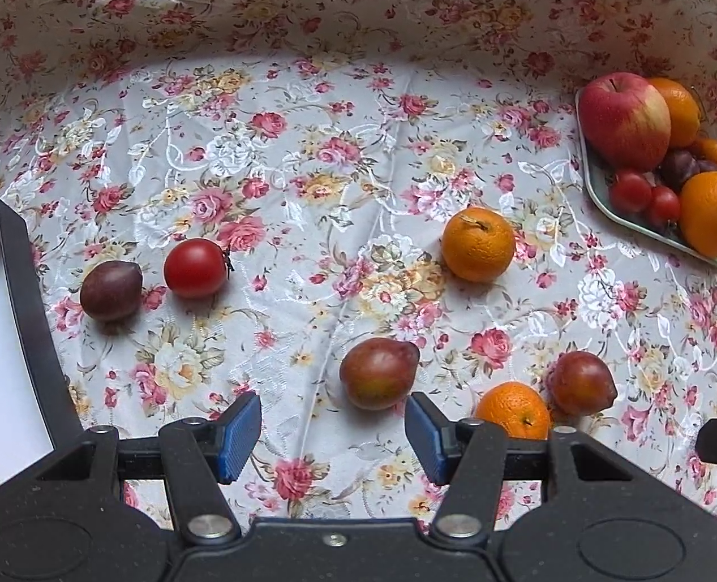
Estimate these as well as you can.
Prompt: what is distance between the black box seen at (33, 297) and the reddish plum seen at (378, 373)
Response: 21.3 cm

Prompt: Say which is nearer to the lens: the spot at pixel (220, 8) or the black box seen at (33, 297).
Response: the black box seen at (33, 297)

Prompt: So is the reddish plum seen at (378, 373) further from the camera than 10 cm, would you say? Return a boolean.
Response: true

